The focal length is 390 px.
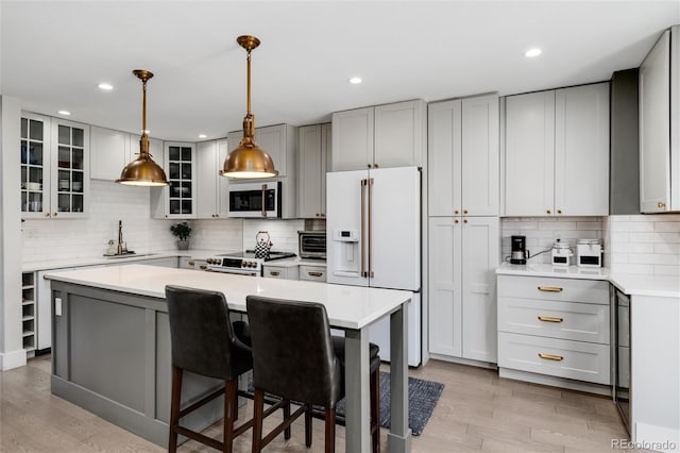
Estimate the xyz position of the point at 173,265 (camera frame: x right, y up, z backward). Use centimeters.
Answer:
(-230, -54, -536)

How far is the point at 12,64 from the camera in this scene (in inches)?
112

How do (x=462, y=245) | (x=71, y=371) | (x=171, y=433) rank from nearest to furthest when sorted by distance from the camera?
1. (x=171, y=433)
2. (x=71, y=371)
3. (x=462, y=245)

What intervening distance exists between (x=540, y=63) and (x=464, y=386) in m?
2.57

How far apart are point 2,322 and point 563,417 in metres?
4.74

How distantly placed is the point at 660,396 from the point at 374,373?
175 cm

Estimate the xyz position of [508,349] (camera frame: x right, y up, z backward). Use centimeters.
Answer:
(142, -104, -328)

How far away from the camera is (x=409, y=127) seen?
363 cm

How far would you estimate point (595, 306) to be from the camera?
9.70ft

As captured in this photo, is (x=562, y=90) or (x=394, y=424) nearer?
(x=394, y=424)

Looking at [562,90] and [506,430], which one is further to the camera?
[562,90]

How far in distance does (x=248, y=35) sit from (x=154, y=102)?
1.79 metres

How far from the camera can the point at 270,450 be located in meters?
2.32

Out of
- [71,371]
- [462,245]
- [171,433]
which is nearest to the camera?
[171,433]

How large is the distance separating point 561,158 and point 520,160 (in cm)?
33

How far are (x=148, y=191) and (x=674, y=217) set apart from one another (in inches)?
237

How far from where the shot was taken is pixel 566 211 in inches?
132

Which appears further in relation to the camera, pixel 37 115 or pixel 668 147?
pixel 37 115

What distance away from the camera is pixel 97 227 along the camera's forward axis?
5027 mm

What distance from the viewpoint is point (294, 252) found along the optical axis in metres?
5.07

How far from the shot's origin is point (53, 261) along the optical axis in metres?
4.48

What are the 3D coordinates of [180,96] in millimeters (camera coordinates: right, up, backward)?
(-1457, 1186, -3533)

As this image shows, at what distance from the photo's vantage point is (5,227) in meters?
3.53
